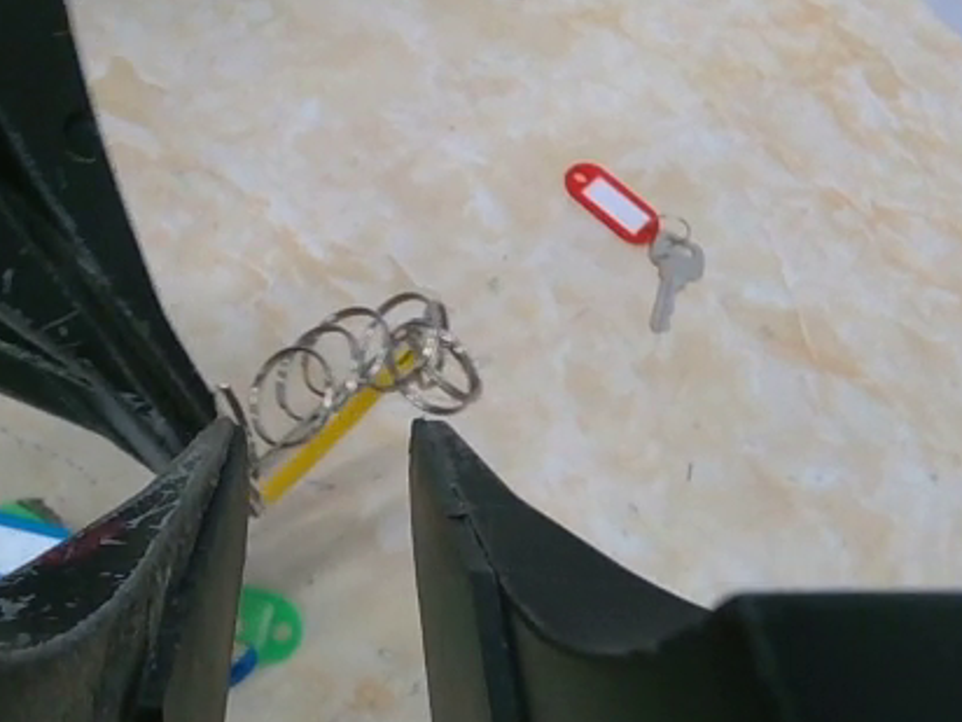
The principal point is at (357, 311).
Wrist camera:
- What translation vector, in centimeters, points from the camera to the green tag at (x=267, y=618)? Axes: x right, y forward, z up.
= (-2.9, 29.5, -9.9)
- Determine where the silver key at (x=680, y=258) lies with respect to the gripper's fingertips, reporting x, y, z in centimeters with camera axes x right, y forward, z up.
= (14.7, 25.4, 4.4)
